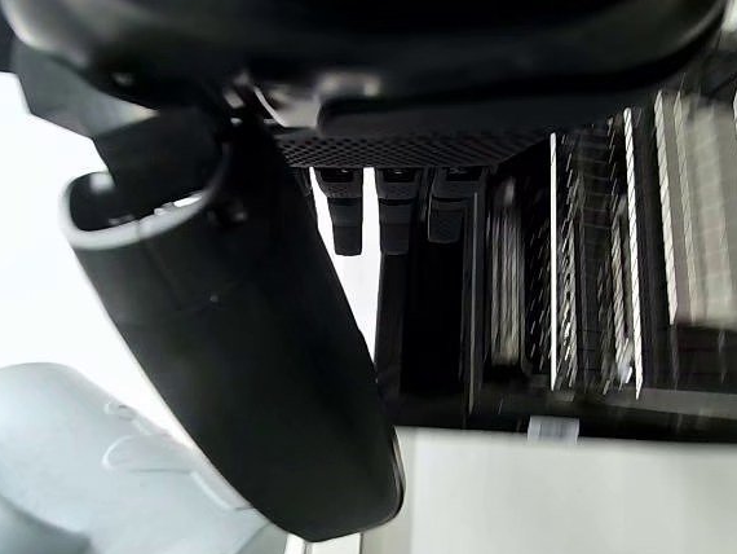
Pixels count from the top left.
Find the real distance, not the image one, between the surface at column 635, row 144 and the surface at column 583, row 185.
0.094 meters

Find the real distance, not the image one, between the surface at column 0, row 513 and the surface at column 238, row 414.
0.172 meters

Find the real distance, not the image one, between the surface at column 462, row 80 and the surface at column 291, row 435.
0.062 meters

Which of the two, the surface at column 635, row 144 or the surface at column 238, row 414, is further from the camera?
the surface at column 635, row 144

